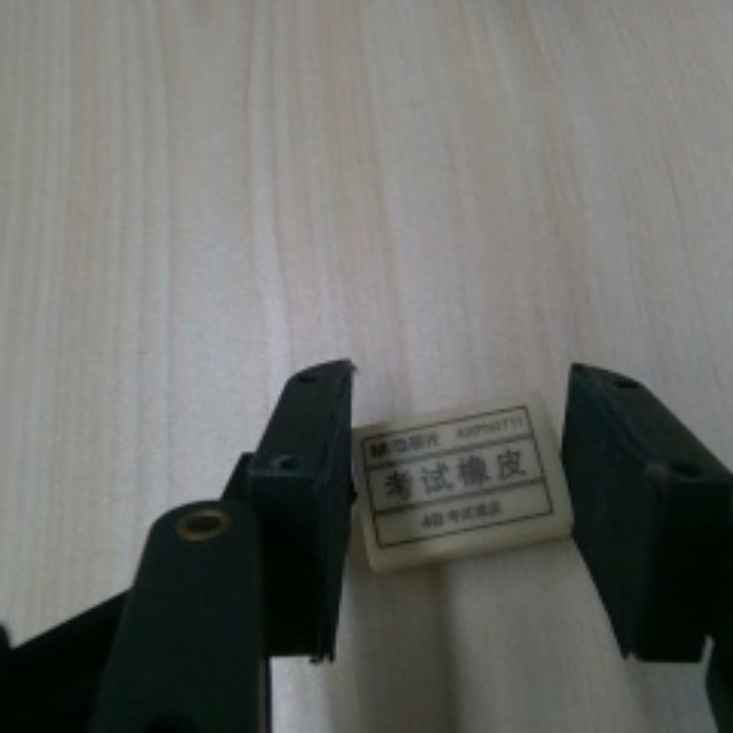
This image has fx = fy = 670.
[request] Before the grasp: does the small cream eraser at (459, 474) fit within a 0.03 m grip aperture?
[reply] Yes
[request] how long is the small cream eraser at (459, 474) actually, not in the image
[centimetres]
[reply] 2.8 cm
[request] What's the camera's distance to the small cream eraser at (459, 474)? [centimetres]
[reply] 8.8 cm
